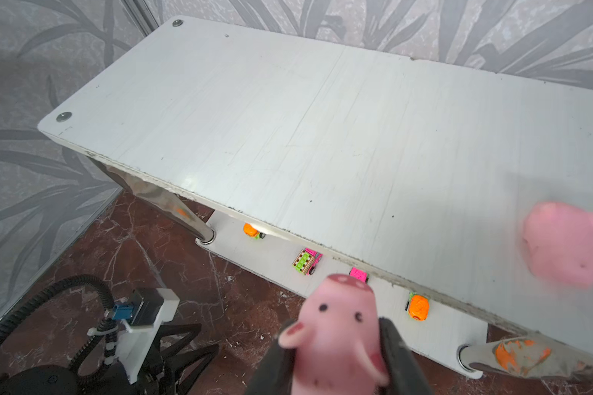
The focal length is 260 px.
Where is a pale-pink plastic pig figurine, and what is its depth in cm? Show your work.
Location: (563, 231)
Edge pixels: (556, 280), (574, 206)
Size in pixels = sqrt((574 - 556)^2 + (280 - 206)^2) = 76 px
Physical size ≈ 3.9 cm
Distance = focal length * physical size / size in pixels = 260 * 3.9 / 76 = 13.3 cm
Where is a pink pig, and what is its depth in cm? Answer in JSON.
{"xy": [339, 370], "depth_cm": 7.3}
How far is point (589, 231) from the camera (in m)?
0.131
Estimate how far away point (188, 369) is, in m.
0.385
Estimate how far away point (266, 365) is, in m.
0.071
